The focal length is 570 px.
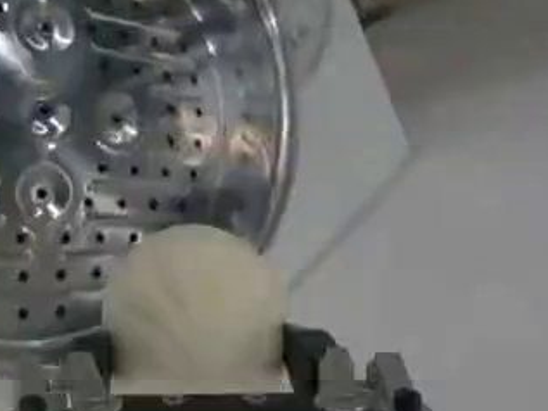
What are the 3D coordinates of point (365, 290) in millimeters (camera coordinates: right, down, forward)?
(88, 86, 591)

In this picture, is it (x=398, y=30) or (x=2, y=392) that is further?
(x=398, y=30)

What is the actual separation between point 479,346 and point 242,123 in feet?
0.811

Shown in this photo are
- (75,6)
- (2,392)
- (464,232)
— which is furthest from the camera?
(464,232)

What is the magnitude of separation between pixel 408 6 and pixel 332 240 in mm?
1000

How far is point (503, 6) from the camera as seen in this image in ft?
3.816

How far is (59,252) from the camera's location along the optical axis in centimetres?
33.4

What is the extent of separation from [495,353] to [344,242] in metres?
0.271

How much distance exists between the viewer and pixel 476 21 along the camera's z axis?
116.2cm

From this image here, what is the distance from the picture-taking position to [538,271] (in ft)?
1.648

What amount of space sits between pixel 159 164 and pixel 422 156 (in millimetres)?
500

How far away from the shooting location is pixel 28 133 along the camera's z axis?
324 mm

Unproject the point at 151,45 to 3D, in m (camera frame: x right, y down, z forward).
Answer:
(-0.087, -0.112, 0.389)

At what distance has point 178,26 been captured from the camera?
406 mm

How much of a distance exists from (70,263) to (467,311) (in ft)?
1.082

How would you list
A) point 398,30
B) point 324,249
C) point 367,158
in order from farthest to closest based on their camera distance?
point 398,30 → point 367,158 → point 324,249

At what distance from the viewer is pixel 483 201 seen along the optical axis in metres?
0.633

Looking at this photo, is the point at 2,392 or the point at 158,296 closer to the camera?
the point at 158,296

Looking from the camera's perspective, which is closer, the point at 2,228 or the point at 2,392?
the point at 2,228

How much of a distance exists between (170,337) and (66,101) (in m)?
0.218

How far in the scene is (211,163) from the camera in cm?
40.8

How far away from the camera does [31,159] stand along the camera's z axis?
12.78 inches

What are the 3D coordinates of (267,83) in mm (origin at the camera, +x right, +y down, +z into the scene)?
(-6, -81, 381)
